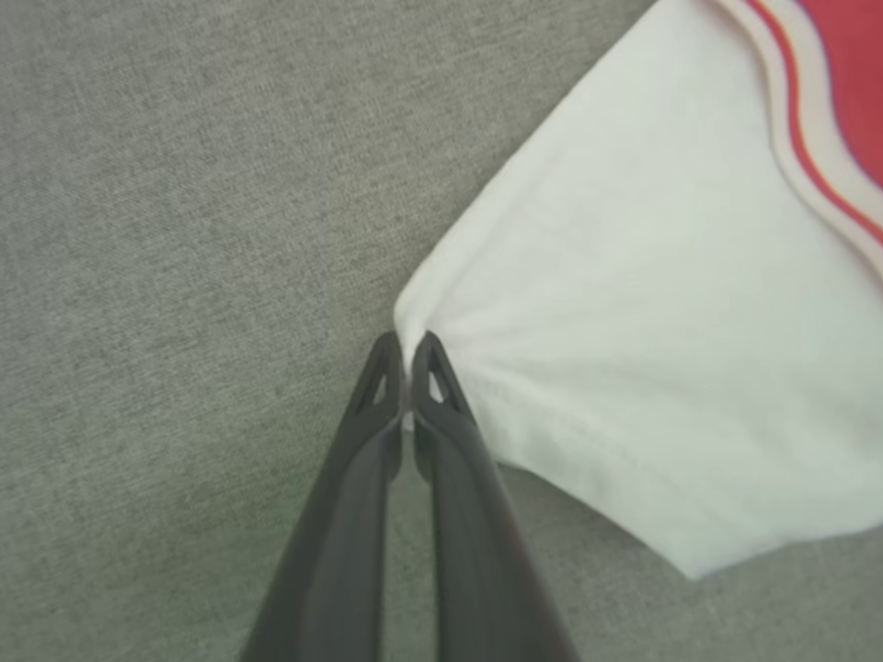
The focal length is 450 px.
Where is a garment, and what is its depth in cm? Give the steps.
Location: (667, 318)
Edges: (542, 124), (782, 544)
Span in the image = sqrt((782 - 542)^2 + (544 - 124)^2) = 484 px
Physical span ≈ 12.2 cm
Distance from the camera = focal length * physical span / span in the image = 450 * 12.2 / 484 = 11.3 cm
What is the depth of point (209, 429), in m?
0.111
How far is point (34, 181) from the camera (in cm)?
11.5
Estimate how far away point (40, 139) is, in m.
0.116
